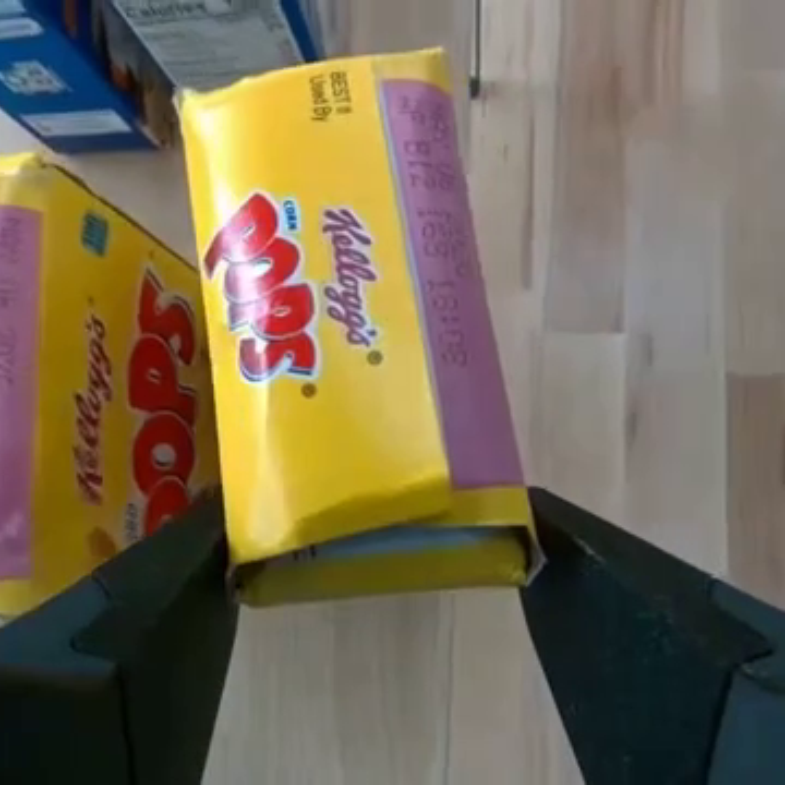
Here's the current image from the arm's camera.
lens-to-yellow cereal box seen at (378, 509) distance (inches): 3.2
longest extent of the yellow cereal box seen at (378, 509) (inches): 2.8
the yellow cereal box seen at (378, 509) aperture needed (inches): 1.4
